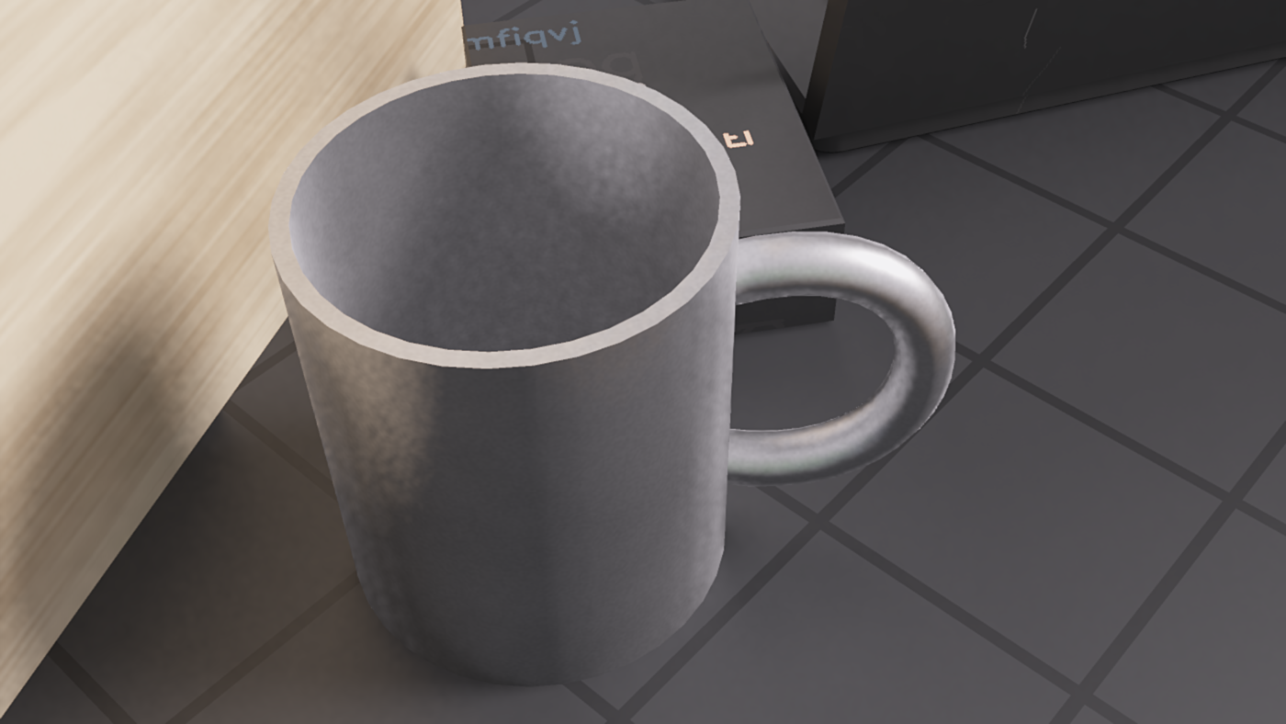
Looking through the camera, the mug seen at (583, 440) is about 20.4 cm away.
Along the camera's viewing axis, pixel (576, 443) is 20.4 cm out.
The straight-line distance between pixel (597, 173) and pixel (576, 443) is 6.2 cm.
Relative to the camera, pixel (204, 60) sits at a depth of 26.0 cm.
